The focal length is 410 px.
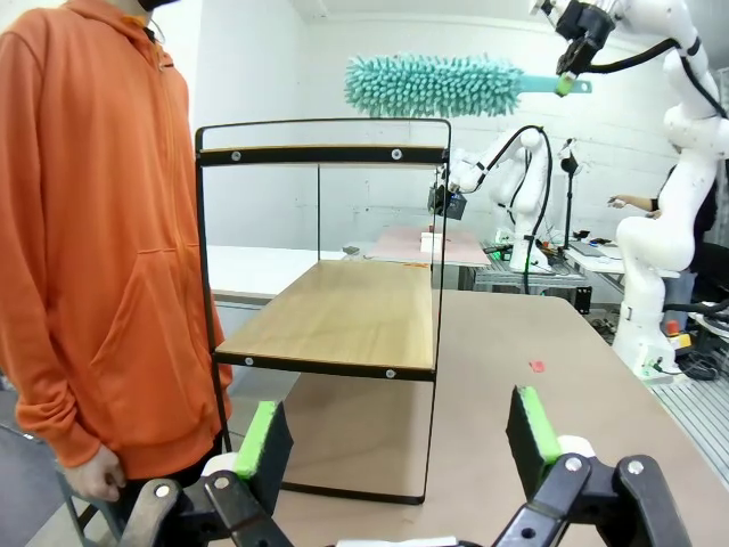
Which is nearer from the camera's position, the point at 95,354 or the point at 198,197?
the point at 198,197

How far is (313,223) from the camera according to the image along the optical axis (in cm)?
366.3

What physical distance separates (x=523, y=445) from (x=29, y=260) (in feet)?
1.54

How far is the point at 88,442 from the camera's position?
397mm

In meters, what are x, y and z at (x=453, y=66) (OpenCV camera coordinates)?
(0.139, -0.332, 0.577)

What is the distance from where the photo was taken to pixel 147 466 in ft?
1.58

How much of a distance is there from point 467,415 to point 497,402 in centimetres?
6.1

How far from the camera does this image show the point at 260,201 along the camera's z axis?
267.4 cm

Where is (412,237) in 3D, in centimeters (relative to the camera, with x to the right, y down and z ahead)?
(28.4, -24.9, 243.4)

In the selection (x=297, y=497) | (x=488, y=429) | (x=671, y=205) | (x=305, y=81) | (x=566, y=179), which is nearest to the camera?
(x=297, y=497)

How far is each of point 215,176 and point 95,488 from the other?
1902 mm

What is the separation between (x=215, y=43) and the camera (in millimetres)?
1809

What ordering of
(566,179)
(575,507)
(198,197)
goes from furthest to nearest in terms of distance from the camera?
1. (566,179)
2. (198,197)
3. (575,507)

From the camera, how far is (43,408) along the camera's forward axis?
0.34 m

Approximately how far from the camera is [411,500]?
0.38 metres

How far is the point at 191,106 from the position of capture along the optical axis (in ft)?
5.64

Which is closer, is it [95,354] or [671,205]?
[95,354]

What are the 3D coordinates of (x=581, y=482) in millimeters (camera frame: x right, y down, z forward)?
(51, 48, 80)

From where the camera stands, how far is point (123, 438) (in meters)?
0.44

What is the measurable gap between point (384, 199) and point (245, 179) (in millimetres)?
1483

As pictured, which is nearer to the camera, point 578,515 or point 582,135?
point 578,515

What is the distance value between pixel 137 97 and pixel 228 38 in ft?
6.16

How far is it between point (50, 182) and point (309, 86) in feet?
11.20
